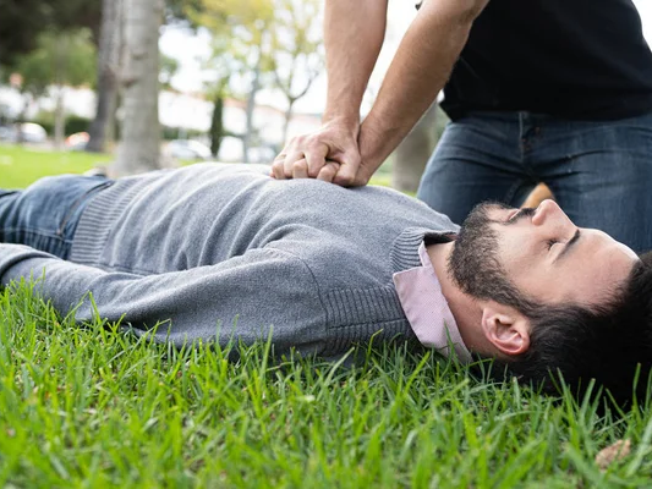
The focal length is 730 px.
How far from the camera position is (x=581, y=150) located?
10.9 ft

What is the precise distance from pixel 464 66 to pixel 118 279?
1.99 m

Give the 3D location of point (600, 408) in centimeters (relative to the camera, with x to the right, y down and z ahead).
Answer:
(74, 44, 195)

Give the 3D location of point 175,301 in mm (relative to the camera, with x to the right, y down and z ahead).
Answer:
(-440, 166, 2129)

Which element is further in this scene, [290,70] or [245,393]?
[290,70]

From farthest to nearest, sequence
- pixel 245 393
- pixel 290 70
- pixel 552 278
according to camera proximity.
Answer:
pixel 290 70 → pixel 552 278 → pixel 245 393

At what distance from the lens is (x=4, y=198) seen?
139 inches

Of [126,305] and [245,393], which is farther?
[126,305]

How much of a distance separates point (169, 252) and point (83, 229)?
22.7 inches

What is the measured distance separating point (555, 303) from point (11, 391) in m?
1.41

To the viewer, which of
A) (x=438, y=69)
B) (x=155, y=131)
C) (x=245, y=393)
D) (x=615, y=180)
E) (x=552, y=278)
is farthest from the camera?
(x=155, y=131)

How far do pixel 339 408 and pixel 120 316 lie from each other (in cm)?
82

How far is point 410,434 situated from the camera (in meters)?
1.50

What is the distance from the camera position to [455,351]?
2231 mm

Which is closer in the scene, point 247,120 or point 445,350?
point 445,350

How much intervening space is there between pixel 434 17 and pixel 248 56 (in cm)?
2385

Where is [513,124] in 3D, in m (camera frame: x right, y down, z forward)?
(0.90, -0.58, 3.50)

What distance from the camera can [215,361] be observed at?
76.6 inches

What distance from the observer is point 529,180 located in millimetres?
3603

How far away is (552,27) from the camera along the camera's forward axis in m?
3.23

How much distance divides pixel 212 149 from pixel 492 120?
3376 cm

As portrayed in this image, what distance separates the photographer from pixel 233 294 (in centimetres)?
210

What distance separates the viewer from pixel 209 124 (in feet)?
122
